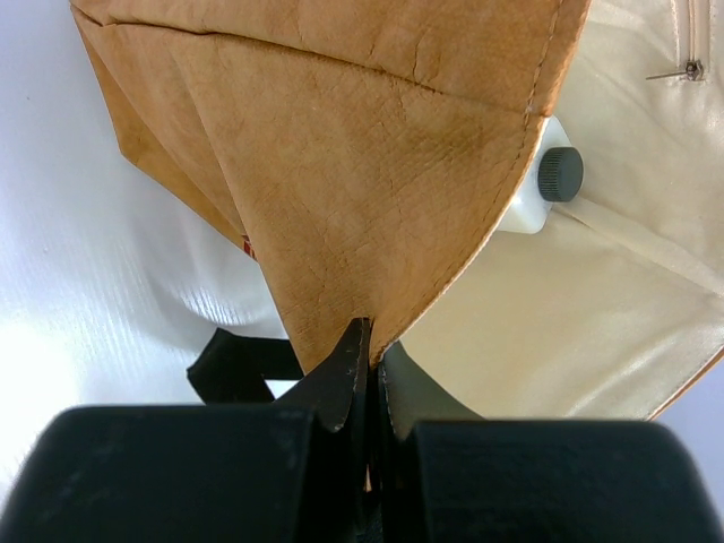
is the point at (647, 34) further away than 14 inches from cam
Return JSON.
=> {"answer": false}
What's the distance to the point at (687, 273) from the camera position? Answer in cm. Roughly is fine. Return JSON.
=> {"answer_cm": 26}
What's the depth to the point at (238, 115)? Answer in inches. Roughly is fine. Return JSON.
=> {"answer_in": 6}
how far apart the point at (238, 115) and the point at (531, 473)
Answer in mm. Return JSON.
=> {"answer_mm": 149}
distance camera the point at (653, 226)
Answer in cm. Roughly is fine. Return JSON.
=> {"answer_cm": 27}
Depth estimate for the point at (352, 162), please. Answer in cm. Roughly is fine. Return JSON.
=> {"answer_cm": 13}
